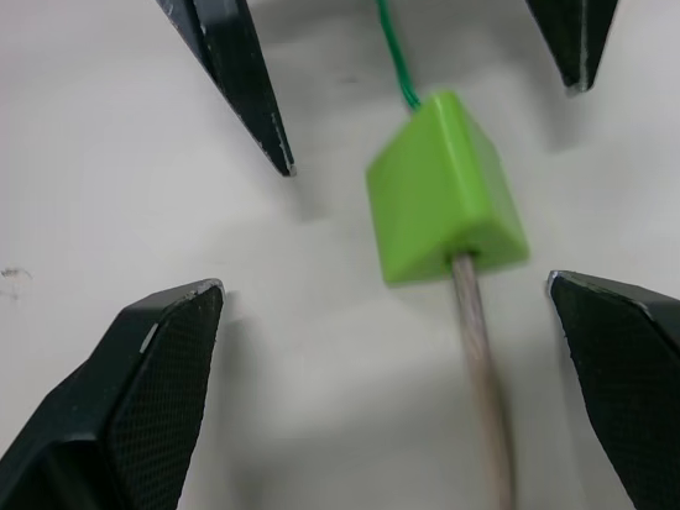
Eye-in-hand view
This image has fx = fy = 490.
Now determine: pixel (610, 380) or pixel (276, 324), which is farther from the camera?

pixel (276, 324)

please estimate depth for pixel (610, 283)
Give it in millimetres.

86

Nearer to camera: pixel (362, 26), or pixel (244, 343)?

pixel (244, 343)

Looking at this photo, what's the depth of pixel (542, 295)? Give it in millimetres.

104

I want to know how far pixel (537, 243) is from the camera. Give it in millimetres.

108

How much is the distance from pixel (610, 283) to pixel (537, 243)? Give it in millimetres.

23

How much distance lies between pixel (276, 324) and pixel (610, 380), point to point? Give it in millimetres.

66

